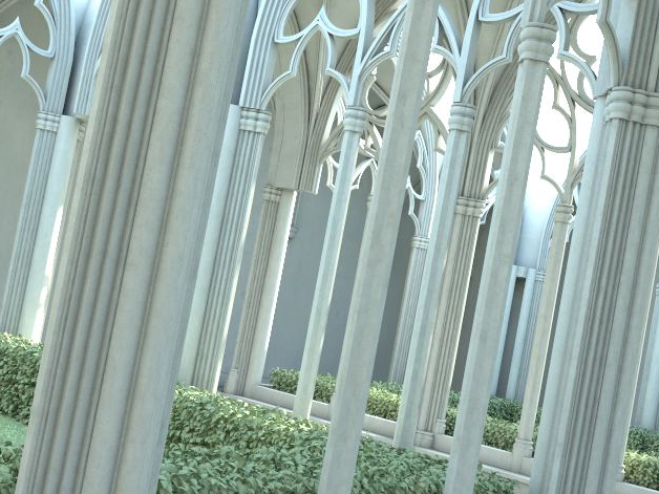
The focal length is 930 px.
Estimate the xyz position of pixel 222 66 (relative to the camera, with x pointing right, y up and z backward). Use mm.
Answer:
(-449, 758, -3914)

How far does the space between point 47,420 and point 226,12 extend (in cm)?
184

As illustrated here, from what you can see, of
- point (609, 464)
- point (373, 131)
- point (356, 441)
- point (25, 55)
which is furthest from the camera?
point (373, 131)

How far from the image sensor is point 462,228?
1388cm

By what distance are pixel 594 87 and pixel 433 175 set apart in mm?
12114

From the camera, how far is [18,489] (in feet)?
12.1

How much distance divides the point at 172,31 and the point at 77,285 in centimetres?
113

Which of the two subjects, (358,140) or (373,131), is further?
(373,131)

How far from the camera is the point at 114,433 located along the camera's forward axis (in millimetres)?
3745

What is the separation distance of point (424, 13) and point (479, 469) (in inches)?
147

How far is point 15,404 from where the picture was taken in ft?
36.0

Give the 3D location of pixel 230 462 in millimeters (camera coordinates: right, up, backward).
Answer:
(-604, -1310, -5607)

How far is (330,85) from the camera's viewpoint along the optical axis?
1618 centimetres

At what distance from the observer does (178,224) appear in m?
3.82

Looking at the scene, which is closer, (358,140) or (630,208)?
(630,208)

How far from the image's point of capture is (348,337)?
17.1ft

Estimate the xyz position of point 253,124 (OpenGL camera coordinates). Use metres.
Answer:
(-0.85, 1.37, -10.41)

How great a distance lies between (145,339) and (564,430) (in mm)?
4337

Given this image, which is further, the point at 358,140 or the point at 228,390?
the point at 228,390

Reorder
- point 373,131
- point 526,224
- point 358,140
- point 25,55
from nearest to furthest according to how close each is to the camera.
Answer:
point 358,140, point 25,55, point 373,131, point 526,224

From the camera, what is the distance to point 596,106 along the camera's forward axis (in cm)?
775

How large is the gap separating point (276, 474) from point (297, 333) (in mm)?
17729

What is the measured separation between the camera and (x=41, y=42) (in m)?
17.5
